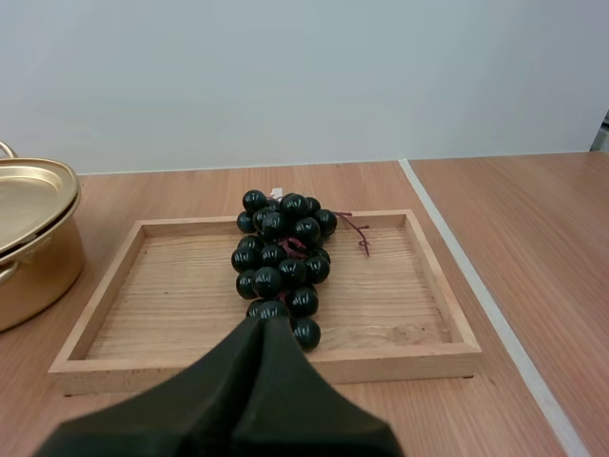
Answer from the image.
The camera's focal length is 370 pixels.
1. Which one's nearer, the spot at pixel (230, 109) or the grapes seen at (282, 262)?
grapes seen at (282, 262)
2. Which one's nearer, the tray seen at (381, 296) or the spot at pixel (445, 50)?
tray seen at (381, 296)
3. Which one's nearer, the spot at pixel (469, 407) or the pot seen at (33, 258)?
spot at pixel (469, 407)
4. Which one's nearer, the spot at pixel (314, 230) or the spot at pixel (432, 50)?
spot at pixel (314, 230)
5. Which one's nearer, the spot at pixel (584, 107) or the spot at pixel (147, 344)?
spot at pixel (147, 344)
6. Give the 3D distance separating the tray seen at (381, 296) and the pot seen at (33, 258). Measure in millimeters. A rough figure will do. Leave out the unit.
251
